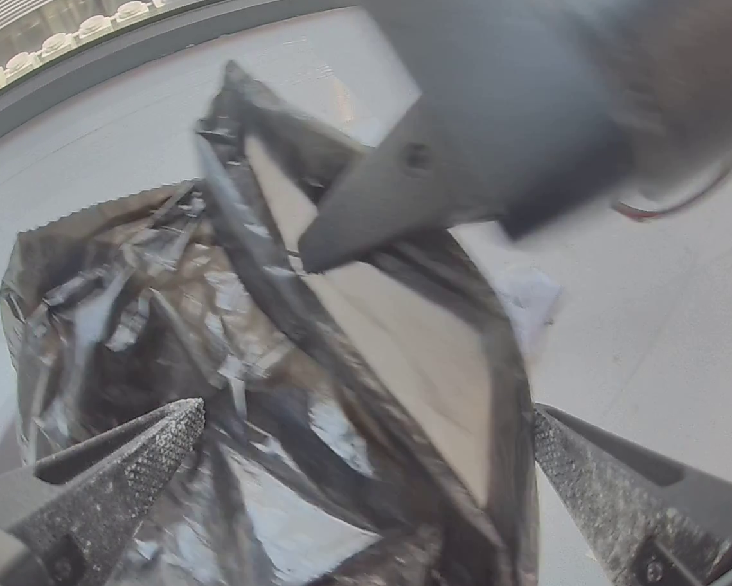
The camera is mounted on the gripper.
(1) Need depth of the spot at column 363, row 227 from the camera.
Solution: About 8.4cm.
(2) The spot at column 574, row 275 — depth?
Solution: About 45.2cm.
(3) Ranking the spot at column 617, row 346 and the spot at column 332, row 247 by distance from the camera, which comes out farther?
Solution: The spot at column 617, row 346.
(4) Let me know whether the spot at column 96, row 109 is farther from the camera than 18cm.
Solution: Yes.
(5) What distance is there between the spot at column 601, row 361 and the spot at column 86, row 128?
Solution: About 88.0cm.
